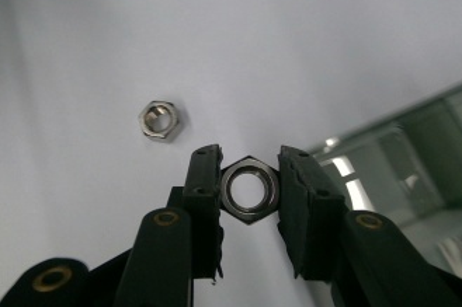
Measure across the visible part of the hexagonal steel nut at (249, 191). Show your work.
Real size: about 2.2 cm
Edges: (249, 156), (249, 223)
Size in the image = 223 - 156 = 67 px
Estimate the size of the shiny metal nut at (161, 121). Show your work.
Real size: about 2.2 cm
Edges: (139, 121), (179, 121)
Size in the image = 179 - 139 = 40 px
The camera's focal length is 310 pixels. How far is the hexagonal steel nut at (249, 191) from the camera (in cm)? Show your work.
Depth = focal length * real size / size in the image = 310 * 2.2 / 67 = 10.2 cm
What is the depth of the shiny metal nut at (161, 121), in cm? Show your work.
Depth = focal length * real size / size in the image = 310 * 2.2 / 40 = 17.1 cm
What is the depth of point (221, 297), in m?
0.154
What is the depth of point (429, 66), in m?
0.166
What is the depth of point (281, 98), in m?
0.172
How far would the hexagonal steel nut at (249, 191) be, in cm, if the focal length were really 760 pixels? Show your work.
Depth = focal length * real size / size in the image = 760 * 2.2 / 67 = 25.0 cm
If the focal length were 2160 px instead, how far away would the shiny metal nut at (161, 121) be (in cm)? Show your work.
Depth = focal length * real size / size in the image = 2160 * 2.2 / 40 = 118.8 cm
